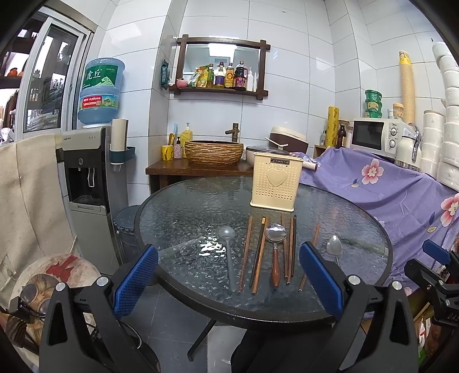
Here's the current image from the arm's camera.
Need the farther of the woven basin and the grey spoon located at (333, 245) from the camera.
the woven basin
Does the woven basin stretch wider than 78 millimeters?
yes
Can you estimate how wide the cream perforated utensil holder actually is?
about 132 millimeters
Work out how far the small shiny spoon located at (227, 233) is from the camera's viewpoint.
about 357 millimeters
Which object lies further away from the lens, the cream perforated utensil holder or the purple flowered cloth?
the purple flowered cloth
